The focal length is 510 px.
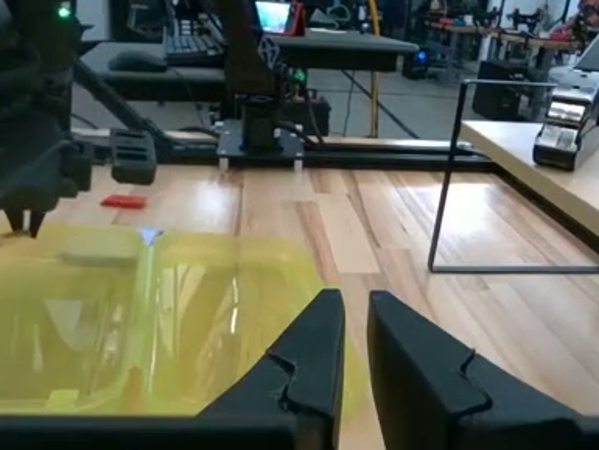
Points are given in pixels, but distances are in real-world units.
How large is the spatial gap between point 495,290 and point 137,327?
1.050 ft

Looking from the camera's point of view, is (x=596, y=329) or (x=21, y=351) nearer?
(x=21, y=351)

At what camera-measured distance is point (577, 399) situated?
13.63 inches

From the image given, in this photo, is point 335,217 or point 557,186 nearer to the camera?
point 557,186

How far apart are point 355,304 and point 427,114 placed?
3.337 metres

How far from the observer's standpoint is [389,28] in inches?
174.84

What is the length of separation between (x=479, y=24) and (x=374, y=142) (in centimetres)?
412.1

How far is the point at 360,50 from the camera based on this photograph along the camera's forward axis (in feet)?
3.913

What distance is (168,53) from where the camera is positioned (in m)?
1.066

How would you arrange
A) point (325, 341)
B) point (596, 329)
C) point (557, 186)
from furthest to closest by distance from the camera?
point (596, 329), point (557, 186), point (325, 341)

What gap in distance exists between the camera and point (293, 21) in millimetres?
1174

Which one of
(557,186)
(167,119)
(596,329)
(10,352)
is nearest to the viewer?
(557,186)

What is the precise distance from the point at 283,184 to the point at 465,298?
32.2 cm

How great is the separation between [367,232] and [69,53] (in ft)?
1.157

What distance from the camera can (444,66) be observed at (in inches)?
177.23

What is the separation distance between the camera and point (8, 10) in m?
0.287

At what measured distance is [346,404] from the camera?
330mm

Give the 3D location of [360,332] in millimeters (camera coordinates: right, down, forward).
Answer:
(49, 86, 403)

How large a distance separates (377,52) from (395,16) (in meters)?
3.558

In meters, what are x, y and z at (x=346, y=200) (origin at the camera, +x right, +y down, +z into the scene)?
(0.061, -0.032, 0.655)

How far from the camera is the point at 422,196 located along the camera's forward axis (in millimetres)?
681

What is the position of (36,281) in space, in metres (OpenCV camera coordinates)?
(-0.225, 0.048, 0.437)

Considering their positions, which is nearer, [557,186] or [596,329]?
[557,186]
